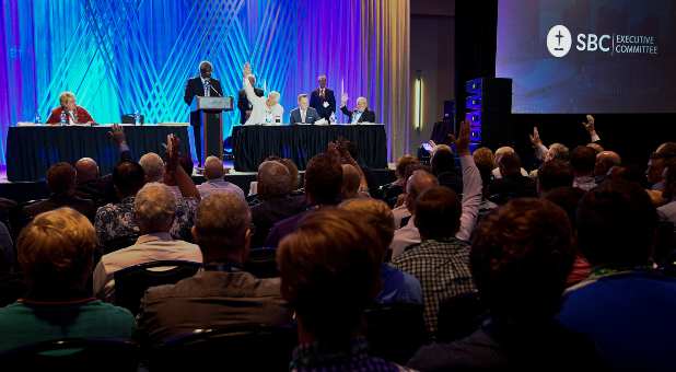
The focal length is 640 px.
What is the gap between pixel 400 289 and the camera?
206 cm

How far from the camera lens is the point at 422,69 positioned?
1355 centimetres

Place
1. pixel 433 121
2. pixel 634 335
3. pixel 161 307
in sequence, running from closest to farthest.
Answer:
pixel 634 335
pixel 161 307
pixel 433 121

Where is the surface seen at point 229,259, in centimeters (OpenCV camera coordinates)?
(-35, 24, 210)

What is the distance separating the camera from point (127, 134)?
26.8ft

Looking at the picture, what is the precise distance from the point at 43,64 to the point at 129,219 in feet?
27.1

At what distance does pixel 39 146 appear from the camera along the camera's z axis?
7715 mm

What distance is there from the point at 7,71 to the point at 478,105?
24.3 feet

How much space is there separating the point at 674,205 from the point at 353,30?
8.80 meters

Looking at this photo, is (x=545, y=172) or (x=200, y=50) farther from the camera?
(x=200, y=50)

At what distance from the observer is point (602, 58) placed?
10.9 m

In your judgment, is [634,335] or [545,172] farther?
[545,172]

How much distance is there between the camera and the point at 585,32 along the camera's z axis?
10805 millimetres

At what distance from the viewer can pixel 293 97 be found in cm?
1175

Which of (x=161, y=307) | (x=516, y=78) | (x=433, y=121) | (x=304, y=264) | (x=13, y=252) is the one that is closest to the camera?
(x=304, y=264)

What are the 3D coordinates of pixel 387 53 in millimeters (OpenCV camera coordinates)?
(901, -2407, 11656)

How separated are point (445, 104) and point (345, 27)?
7.60 feet

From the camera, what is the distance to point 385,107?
11.9 m

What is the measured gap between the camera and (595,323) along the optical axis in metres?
1.50

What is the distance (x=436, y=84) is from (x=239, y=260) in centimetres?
1207

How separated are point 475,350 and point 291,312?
75 centimetres

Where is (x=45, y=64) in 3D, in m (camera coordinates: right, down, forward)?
(-4.71, -1.96, 10.37)

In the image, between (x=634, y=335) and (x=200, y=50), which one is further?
(x=200, y=50)
